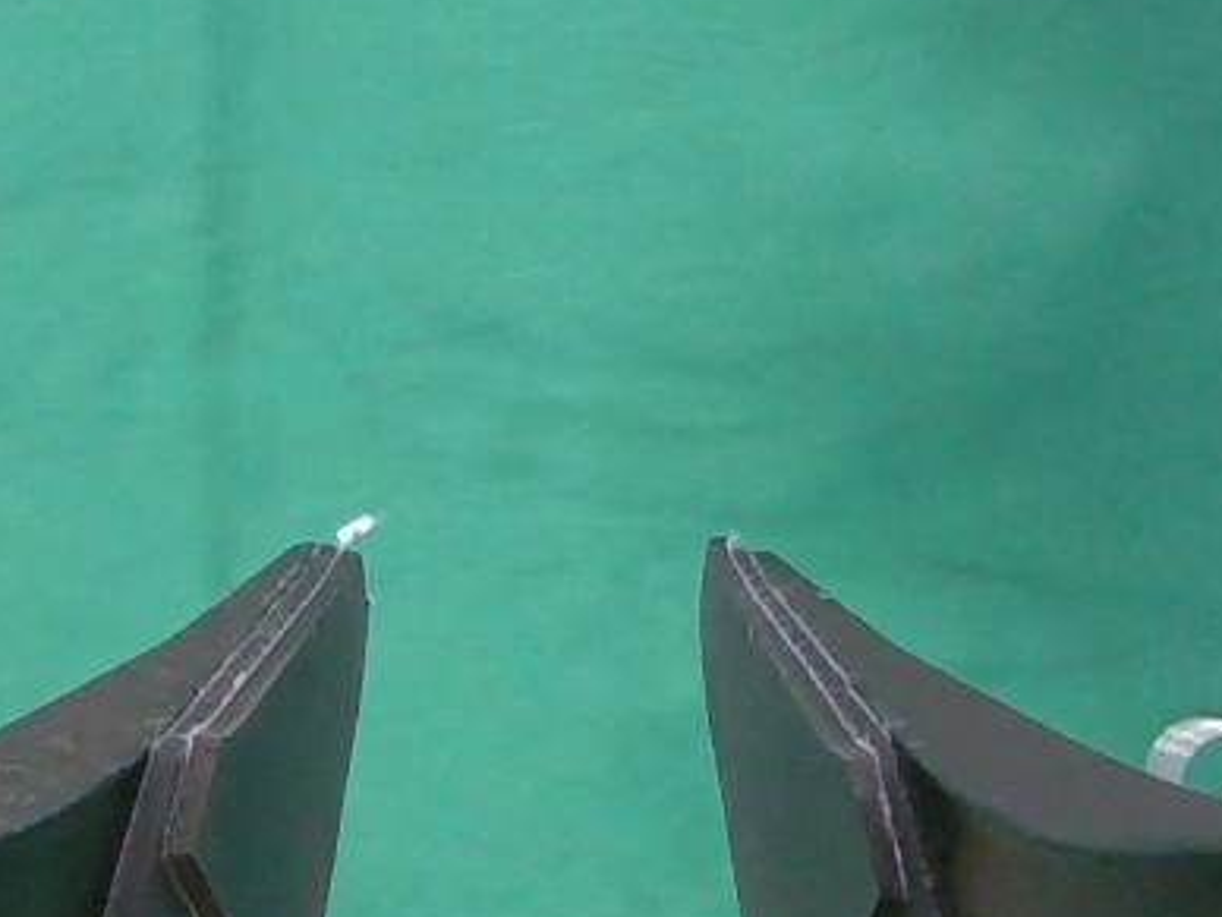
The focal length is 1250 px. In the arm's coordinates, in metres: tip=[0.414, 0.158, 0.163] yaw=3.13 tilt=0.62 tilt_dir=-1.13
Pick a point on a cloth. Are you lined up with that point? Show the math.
Cloth: at (921, 121)
Where the gripper would land if lowered straight down: (713, 285)
Gap right in the image ≈ 0.043 m
Gap up in the image ≈ 0.038 m
Image right, in the arm's axes = (cos(yaw), sin(yaw)) = (cos(3.13), sin(3.13)) = (-1.000, 0.012)
Image up, in the arm's axes = (-sin(yaw), cos(yaw)) = (-0.012, -1.000)
Move = gap right × image right + gap up × image up = 0.043 × (-1.000, 0.012) + 0.038 × (-0.012, -1.000) = (-0.043, -0.037) m
Target = tip + move = (0.414, 0.158) + (-0.043, -0.037) = (0.371, 0.121) m
Length of the move = √((-0.043)² + (-0.037)²) = 0.057 m
Lined up (within 0.02 m)? 0.057 ≥ 0.02, so no
